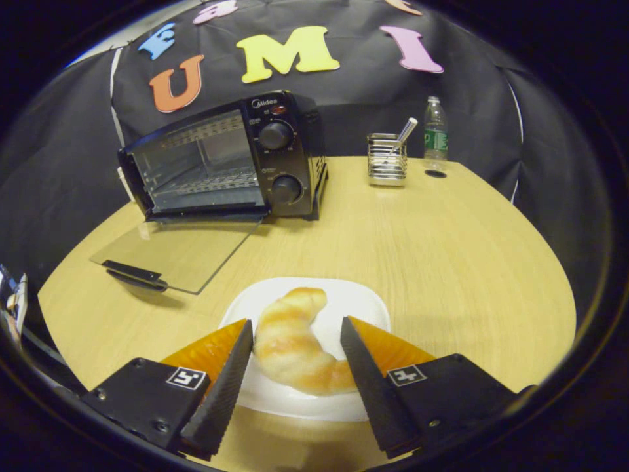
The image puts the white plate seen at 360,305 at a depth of 6.6in.
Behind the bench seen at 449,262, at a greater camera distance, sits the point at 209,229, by 4.2in.
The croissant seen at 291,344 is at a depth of 4.4in.
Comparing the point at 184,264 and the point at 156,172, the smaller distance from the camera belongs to the point at 184,264.
